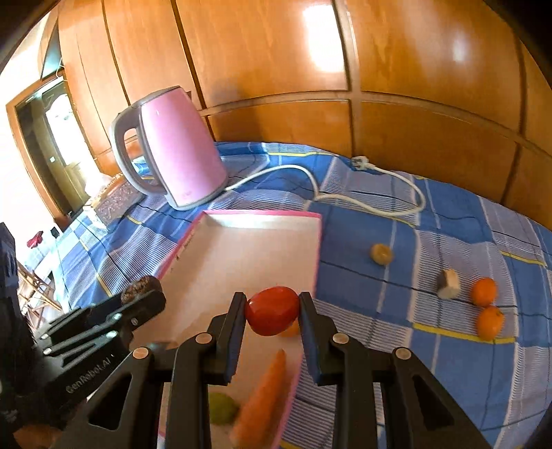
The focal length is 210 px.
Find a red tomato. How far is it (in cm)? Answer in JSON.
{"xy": [273, 309], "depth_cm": 10.4}
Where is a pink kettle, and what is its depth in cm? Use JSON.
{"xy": [181, 155], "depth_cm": 33.4}
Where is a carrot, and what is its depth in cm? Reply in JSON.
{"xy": [267, 393], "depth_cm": 14.0}
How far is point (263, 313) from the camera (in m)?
0.103
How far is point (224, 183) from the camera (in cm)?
42.1
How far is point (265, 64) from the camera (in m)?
0.330
